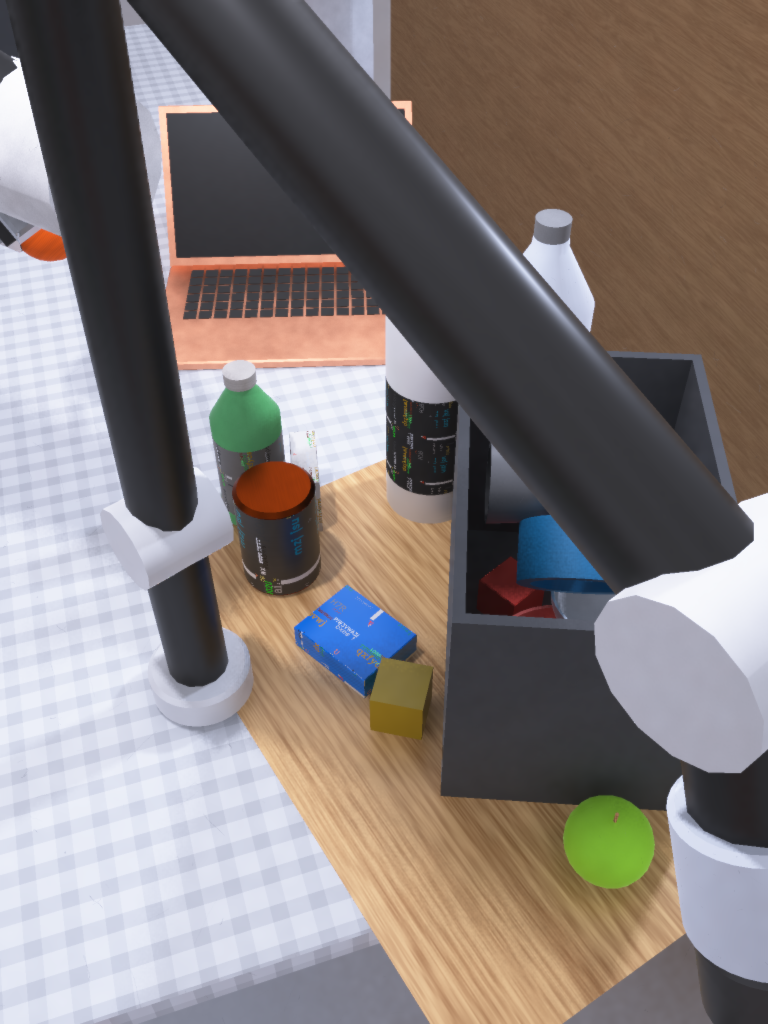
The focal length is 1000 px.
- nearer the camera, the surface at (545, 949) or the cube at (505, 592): surface at (545, 949)
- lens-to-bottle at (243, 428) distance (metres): 0.918
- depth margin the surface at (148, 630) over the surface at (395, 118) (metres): 0.568
